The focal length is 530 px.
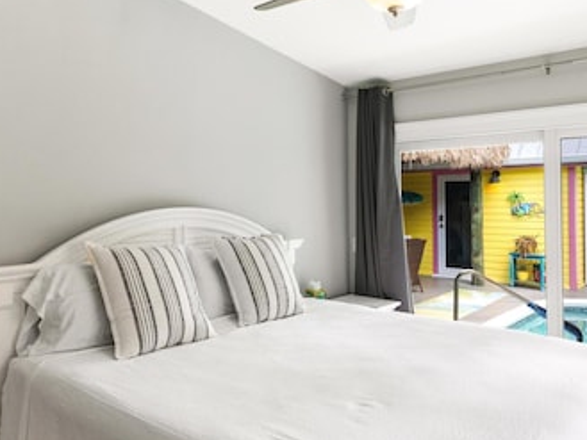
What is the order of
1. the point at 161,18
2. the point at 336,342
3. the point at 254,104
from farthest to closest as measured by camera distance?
the point at 254,104
the point at 161,18
the point at 336,342

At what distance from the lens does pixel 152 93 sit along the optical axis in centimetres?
289

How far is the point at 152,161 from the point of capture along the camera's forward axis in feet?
9.49

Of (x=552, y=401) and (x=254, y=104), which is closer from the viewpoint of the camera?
(x=552, y=401)

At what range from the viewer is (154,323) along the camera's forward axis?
2196 mm

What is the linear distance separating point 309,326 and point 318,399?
959mm

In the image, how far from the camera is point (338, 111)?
4.30 meters

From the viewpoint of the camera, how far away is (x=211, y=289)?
2749mm

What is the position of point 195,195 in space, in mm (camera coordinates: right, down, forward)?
(-593, -150, 3140)

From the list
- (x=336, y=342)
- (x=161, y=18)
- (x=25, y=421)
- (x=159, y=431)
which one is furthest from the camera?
(x=161, y=18)

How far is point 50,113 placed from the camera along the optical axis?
242cm

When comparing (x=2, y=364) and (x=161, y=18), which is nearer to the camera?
(x=2, y=364)

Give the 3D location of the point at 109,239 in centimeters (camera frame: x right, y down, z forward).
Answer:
(-91, 10, 258)

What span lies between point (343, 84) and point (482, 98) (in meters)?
1.14

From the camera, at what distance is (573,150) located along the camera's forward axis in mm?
3395

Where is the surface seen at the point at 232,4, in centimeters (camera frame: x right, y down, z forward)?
(-36, -126, 307)

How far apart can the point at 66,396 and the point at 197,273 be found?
1018 mm

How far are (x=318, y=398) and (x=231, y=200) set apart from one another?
1.87 meters

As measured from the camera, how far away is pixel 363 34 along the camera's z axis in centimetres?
332

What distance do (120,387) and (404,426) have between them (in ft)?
3.07

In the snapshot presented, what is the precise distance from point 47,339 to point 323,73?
282 centimetres

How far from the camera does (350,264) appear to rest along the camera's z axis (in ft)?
14.4

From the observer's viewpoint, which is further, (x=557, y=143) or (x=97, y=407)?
(x=557, y=143)
